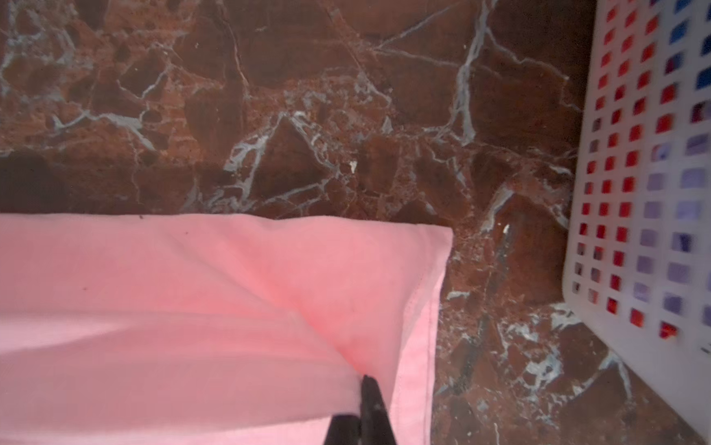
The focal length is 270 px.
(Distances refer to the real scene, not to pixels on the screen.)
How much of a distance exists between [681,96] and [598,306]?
89 millimetres

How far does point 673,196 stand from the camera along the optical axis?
0.10 meters

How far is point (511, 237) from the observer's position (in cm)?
17.3

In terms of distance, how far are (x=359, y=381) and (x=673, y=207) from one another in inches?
5.07

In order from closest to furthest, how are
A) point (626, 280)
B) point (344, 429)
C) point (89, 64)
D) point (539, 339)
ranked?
point (344, 429) → point (626, 280) → point (89, 64) → point (539, 339)

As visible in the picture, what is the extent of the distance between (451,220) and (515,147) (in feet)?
0.18

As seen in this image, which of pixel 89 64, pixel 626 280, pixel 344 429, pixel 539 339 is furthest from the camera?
pixel 539 339

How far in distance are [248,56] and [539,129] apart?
6.88 inches

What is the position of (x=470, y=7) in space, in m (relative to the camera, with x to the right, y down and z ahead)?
(0.066, -0.115, 0.162)

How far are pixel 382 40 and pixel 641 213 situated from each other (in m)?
0.15

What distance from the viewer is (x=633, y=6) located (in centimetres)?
13.1

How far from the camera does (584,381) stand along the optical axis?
183 millimetres

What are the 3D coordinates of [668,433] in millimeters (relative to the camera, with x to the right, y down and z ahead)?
(224, 141, 191)

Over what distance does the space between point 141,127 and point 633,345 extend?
0.26m

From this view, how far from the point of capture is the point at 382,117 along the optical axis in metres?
0.16

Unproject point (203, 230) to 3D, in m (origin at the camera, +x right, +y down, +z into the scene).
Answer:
(-0.084, 0.004, 0.153)

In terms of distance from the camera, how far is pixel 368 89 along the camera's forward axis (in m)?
0.16

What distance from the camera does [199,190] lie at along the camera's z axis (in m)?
0.16

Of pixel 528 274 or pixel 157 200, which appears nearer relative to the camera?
pixel 157 200

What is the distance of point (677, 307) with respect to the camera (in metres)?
0.10

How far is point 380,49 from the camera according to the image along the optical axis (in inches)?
6.28

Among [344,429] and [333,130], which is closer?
[344,429]

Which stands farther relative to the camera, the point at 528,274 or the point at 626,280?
the point at 528,274
